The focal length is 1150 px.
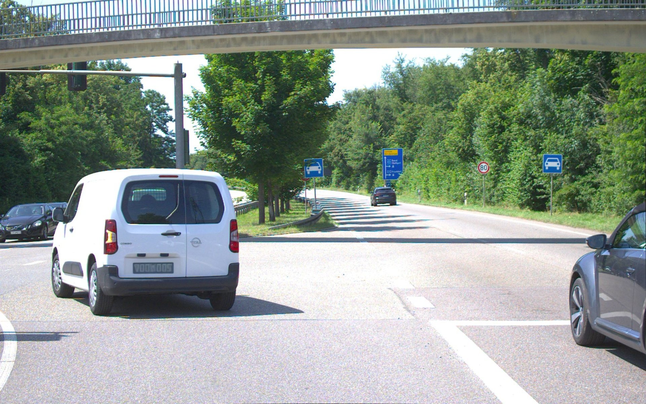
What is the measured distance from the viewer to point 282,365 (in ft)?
33.1

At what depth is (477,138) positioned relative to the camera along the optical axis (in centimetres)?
7963

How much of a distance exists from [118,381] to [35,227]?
34.9 m

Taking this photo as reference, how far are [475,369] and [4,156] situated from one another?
6085 cm

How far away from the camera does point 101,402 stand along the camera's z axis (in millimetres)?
8314

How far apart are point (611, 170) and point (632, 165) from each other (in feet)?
27.3

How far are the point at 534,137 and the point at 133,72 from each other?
26.4m

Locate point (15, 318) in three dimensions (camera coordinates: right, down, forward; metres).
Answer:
(-3.68, 1.45, 13.90)

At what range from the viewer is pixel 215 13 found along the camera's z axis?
3649 centimetres

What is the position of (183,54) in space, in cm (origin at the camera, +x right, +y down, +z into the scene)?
(-425, -442, 3572)

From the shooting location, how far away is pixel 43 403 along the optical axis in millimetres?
8297

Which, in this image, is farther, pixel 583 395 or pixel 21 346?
pixel 21 346

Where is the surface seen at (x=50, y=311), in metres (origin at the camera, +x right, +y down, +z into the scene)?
(-3.49, 1.45, 14.87)

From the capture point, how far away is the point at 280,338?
12.1m

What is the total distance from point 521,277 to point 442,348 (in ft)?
30.3

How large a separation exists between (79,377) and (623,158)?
41084 mm

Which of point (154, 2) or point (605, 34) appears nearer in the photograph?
point (605, 34)

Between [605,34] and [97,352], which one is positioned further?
[605,34]

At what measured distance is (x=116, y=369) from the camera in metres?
9.88

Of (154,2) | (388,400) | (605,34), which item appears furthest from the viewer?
(154,2)

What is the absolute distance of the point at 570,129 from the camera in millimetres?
53120

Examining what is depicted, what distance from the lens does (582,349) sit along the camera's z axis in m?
11.2

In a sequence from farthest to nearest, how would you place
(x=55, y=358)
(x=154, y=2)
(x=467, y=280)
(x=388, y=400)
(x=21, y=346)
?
(x=154, y=2) > (x=467, y=280) > (x=21, y=346) > (x=55, y=358) > (x=388, y=400)
